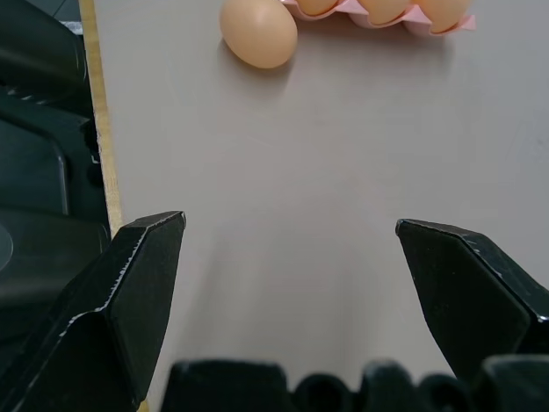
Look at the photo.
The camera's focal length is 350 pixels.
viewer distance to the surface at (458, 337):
2.9 inches
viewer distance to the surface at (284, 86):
8.7 inches
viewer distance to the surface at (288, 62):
8.9 inches
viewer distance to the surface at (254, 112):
8.4 inches
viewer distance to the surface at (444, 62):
9.7 inches
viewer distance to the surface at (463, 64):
9.8 inches
